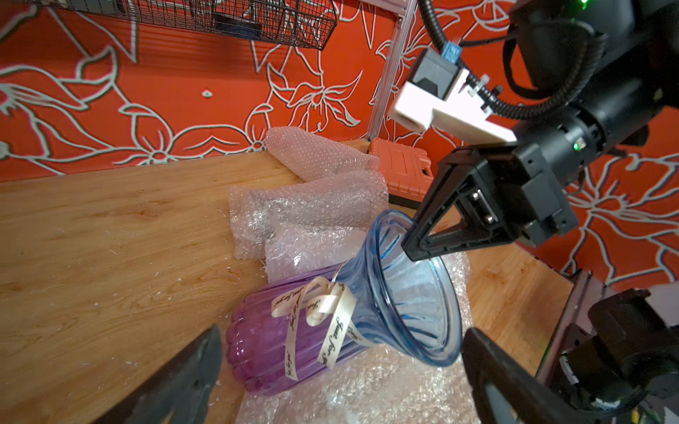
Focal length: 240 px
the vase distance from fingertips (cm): 6
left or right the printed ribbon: left
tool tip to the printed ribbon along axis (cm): 5
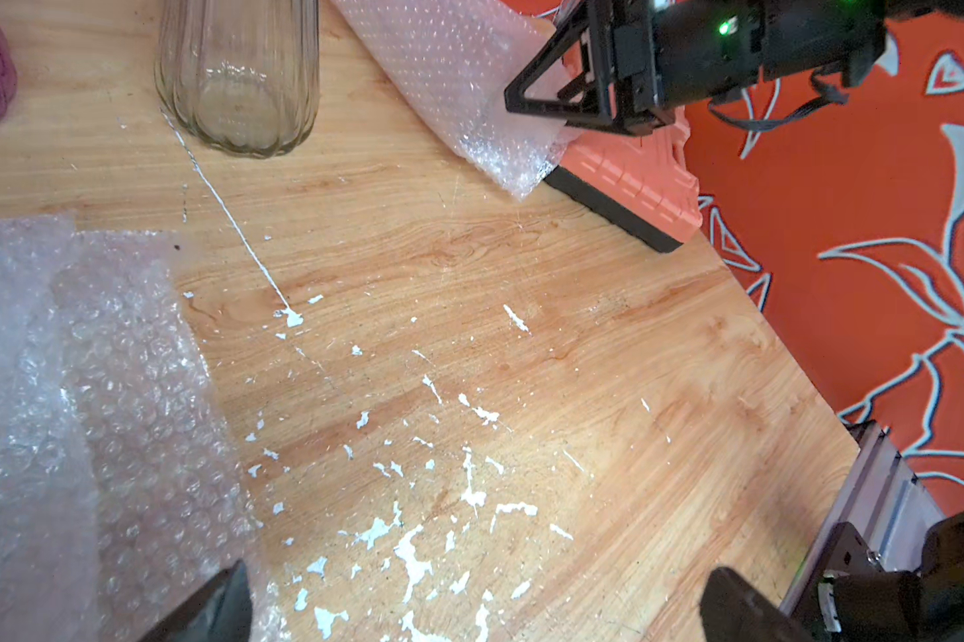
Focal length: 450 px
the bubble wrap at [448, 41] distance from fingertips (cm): 39
